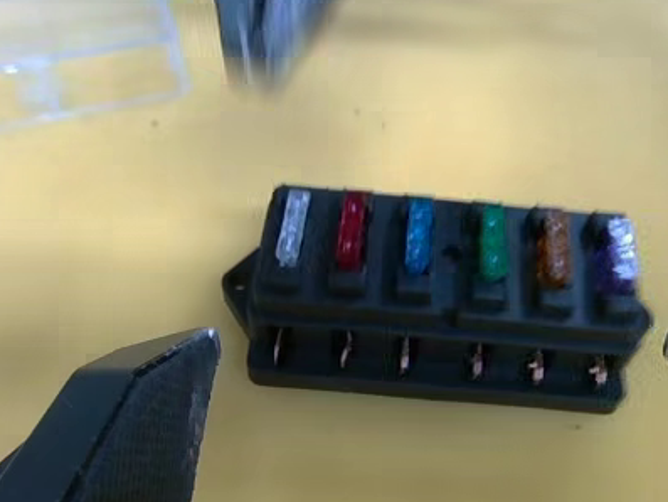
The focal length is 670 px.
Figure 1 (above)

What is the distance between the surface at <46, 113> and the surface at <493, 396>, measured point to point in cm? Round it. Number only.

17

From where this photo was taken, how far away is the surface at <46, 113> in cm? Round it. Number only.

22

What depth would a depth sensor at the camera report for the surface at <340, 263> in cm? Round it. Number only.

15

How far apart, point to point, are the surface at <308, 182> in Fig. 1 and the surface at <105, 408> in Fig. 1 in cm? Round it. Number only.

14

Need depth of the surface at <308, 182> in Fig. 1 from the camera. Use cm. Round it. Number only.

20

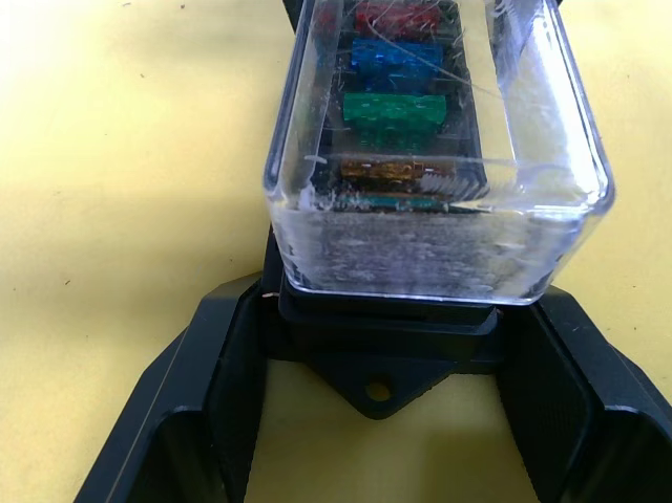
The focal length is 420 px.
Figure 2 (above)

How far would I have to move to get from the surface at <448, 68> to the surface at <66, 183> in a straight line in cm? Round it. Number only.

11

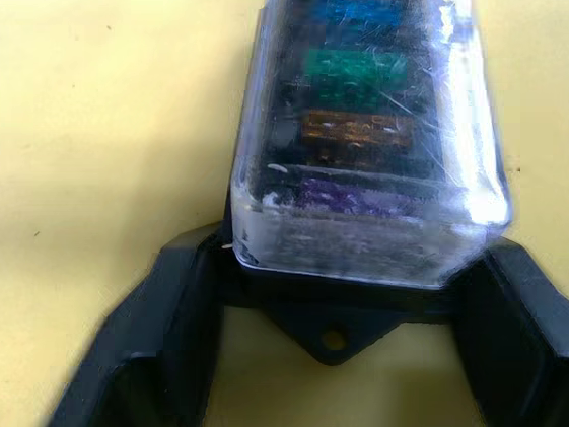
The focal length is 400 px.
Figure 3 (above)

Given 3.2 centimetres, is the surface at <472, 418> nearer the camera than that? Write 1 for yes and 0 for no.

0

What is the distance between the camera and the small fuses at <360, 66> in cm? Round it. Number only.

7

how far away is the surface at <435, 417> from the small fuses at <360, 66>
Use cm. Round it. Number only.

7

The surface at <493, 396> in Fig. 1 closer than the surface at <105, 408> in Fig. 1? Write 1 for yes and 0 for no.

0

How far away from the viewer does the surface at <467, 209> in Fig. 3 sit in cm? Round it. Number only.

6

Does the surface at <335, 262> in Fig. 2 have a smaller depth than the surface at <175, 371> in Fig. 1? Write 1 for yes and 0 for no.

1

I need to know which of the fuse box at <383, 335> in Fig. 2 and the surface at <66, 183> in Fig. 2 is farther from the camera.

surface at <66, 183> in Fig. 2

